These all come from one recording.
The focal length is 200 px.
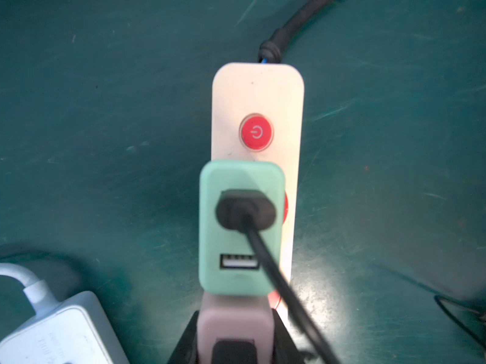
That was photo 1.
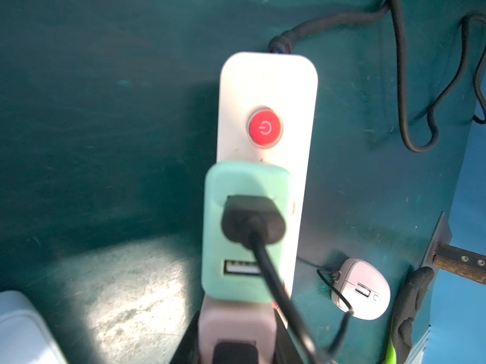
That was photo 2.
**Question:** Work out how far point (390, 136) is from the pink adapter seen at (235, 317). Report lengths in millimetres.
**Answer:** 268 mm.

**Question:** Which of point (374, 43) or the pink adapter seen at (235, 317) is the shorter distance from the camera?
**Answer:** The pink adapter seen at (235, 317).

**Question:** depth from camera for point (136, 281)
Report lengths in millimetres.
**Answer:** 108 mm.

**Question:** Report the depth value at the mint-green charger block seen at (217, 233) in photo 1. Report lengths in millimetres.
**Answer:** 63 mm.

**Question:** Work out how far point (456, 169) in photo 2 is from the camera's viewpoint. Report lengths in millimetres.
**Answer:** 437 mm.

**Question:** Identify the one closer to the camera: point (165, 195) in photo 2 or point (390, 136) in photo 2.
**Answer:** Point (165, 195) in photo 2.

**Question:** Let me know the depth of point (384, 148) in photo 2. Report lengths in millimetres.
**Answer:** 246 mm.

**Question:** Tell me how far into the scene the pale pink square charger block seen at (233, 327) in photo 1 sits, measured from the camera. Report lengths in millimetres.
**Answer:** 64 mm.

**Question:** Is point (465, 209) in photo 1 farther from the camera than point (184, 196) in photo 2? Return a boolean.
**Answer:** True

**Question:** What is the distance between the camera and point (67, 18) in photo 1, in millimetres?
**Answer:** 123 mm.

